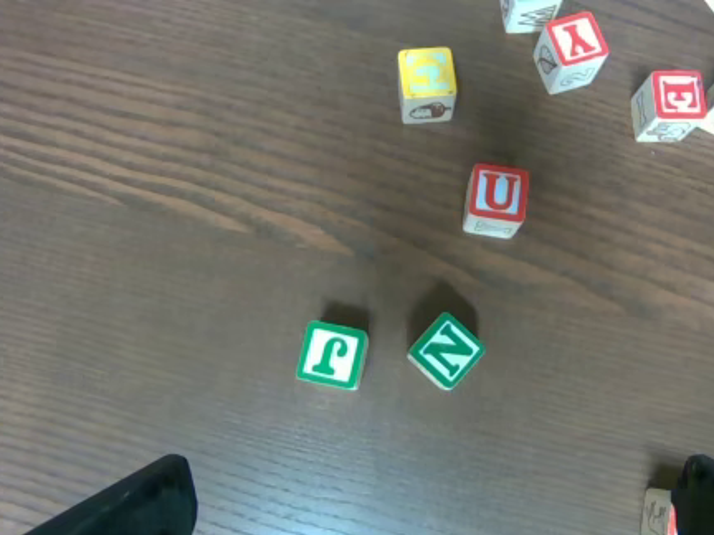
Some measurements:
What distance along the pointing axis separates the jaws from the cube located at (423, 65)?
That'd be 0.254 meters.
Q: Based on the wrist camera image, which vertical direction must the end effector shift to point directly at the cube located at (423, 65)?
The answer is up.
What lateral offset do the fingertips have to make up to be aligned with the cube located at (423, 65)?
Best guess: 0.003 meters to the left.
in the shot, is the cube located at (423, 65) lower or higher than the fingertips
The cube located at (423, 65) is higher in the shot.
